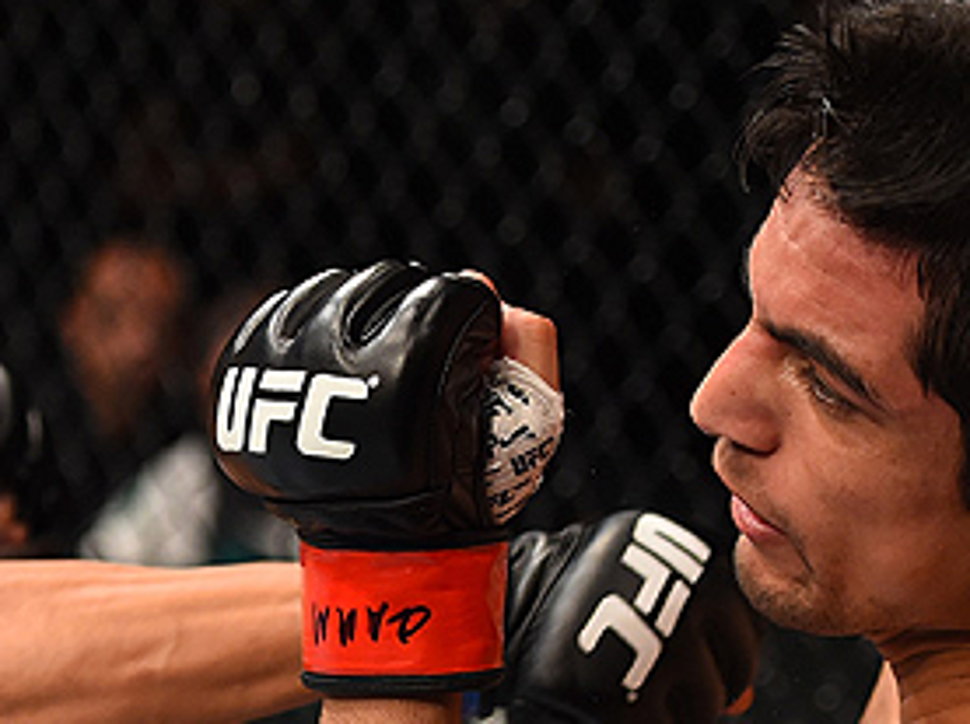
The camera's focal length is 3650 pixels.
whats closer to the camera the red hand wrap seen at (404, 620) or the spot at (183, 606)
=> The red hand wrap seen at (404, 620).
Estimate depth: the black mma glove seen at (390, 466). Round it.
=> 1.5 meters.
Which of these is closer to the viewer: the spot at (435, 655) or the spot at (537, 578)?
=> The spot at (435, 655).
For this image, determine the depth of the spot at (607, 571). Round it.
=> 1.8 meters.
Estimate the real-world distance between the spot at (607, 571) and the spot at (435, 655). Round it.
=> 0.3 meters.
